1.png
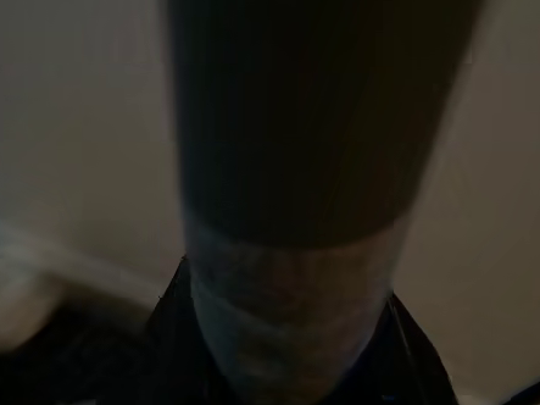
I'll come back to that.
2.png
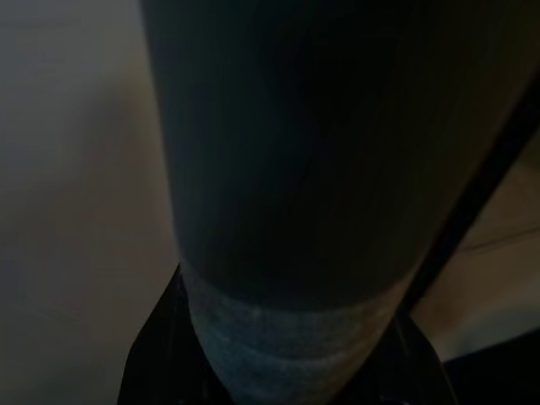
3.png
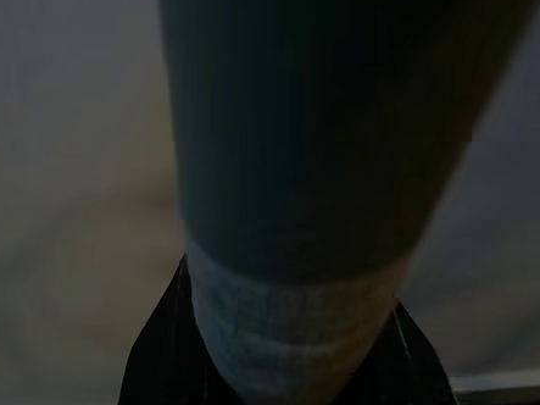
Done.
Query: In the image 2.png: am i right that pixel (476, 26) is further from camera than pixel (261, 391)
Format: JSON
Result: {"result": false}
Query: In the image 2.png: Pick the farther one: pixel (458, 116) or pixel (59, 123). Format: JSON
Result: {"result": "pixel (59, 123)"}
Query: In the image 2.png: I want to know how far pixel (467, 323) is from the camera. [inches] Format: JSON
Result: {"result_in": 33.9}
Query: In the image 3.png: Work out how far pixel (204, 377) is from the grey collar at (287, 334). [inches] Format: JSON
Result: {"result_in": 0.6}
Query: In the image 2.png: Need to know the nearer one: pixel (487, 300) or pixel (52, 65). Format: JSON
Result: {"result": "pixel (52, 65)"}
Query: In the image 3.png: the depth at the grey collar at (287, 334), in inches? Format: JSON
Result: {"result_in": 2.3}
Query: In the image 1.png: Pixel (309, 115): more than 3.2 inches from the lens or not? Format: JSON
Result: {"result": false}
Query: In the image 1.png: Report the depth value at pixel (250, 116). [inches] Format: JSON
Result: {"result_in": 2.1}
